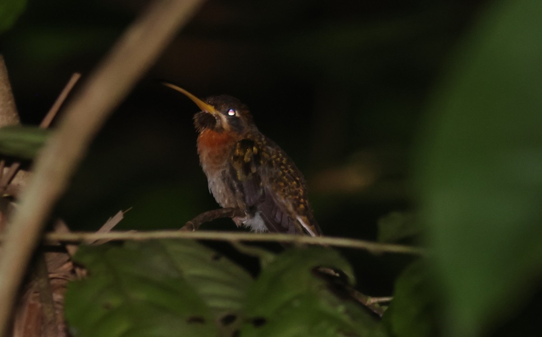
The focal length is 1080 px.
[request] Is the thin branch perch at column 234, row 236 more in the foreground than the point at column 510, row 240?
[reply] No.
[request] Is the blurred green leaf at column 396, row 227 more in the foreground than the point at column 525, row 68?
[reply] No.
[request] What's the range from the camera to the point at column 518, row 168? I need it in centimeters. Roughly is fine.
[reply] About 30 cm.
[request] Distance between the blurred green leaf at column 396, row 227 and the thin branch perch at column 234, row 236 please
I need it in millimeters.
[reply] About 75 mm.
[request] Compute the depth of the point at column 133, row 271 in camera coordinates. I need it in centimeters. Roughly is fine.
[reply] About 38 cm.
